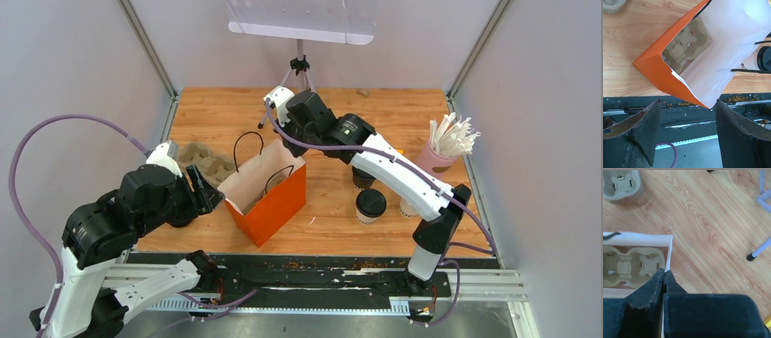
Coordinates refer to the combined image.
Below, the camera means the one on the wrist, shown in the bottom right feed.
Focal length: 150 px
Q: Left or right: which way must the jaws travel to line up with the brown pulp cup tray near (623, 266)? Format: JSON
A: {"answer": "left"}
Q: camera to the brown pulp cup tray near (623, 266) distance pls
(in centimeters) Format: JSON
A: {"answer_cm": 37.2}
